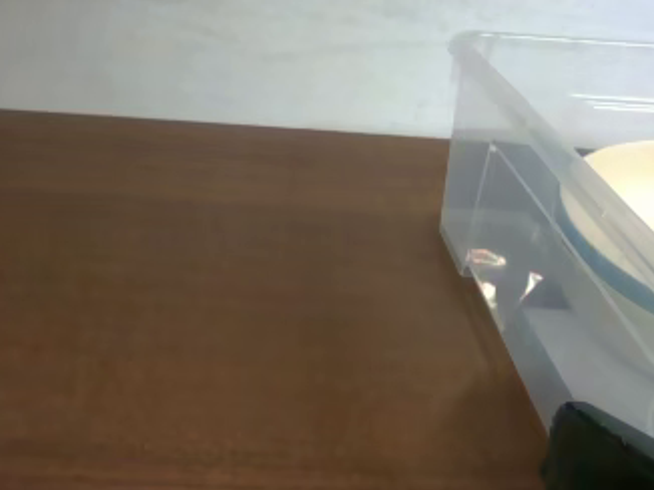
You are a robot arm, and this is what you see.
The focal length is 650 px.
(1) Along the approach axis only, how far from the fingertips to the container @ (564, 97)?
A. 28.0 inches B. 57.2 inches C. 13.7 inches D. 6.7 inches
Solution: C
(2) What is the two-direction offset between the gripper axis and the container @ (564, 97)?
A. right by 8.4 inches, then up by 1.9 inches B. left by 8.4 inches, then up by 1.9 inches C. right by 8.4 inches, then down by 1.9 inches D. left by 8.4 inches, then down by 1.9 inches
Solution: C
